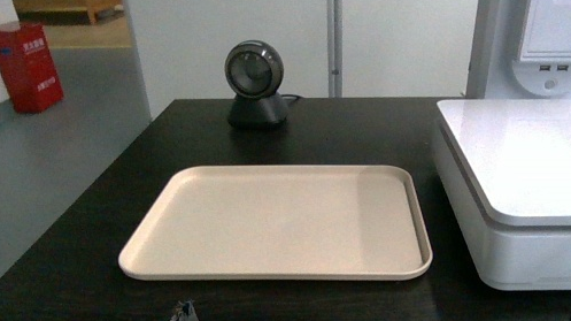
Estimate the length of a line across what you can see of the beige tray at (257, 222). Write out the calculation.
Real size ~ 29.8 cm
Edge pixels: (141, 222), (422, 222)
Size in pixels = 422 - 141 = 281 px
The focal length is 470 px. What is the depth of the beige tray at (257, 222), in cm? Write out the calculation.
Depth = focal length * real size / size in pixels = 470 * 29.8 / 281 = 49.8 cm
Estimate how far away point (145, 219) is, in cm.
49.7
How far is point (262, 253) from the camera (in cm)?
46.4
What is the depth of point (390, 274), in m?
0.421
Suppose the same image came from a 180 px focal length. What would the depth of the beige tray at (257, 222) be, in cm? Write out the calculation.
Depth = focal length * real size / size in pixels = 180 * 29.8 / 281 = 19.1 cm
